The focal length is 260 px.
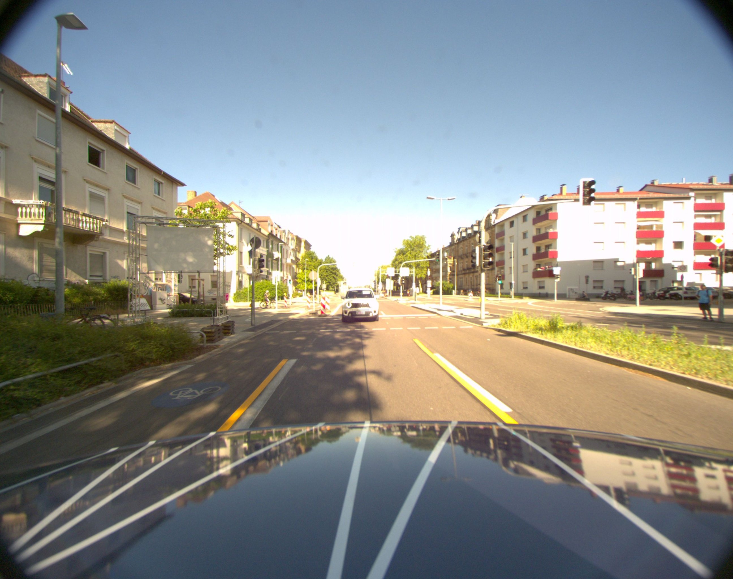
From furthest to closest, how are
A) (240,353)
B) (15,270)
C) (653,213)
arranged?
(653,213), (15,270), (240,353)

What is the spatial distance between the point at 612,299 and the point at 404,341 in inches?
1410

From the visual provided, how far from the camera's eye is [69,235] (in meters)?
14.8

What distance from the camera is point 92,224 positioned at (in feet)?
48.8

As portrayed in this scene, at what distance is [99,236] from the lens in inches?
600

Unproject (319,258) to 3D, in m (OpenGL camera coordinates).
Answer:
(-13.84, 9.67, -73.22)

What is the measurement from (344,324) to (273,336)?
3689 mm

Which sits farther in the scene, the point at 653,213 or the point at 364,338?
the point at 653,213

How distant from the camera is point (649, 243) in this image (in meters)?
37.4

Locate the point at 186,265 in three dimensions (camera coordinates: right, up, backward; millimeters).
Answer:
(-6091, 912, -8654)

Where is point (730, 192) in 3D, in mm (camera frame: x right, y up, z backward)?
(50593, 13953, -35922)

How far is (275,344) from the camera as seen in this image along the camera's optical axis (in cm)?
822

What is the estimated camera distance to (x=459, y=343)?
7.76m

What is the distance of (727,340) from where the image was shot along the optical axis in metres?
8.17

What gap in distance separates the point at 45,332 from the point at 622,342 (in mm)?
12757

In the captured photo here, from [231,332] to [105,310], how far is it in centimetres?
1198

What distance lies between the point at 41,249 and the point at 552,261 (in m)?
50.8

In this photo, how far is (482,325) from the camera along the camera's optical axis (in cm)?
1092

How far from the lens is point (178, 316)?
1401 centimetres

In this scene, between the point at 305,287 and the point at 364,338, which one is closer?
the point at 364,338

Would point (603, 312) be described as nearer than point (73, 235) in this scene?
No

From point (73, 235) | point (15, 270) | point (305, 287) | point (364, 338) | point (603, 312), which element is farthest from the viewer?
point (305, 287)

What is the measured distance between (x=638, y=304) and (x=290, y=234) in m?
62.3
